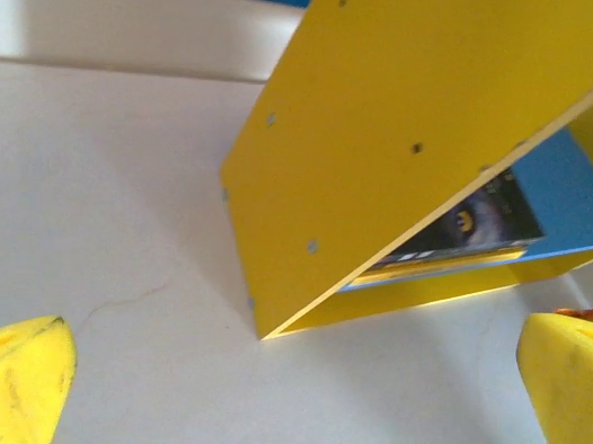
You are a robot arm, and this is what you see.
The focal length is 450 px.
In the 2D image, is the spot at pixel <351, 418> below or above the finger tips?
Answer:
Below.
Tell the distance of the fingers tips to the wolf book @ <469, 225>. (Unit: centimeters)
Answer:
Approx. 31.4 centimeters.
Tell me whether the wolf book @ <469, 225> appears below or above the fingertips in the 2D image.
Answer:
Above.
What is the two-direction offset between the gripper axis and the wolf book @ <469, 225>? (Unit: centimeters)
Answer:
Right: 14.8 centimeters / down: 12.8 centimeters.
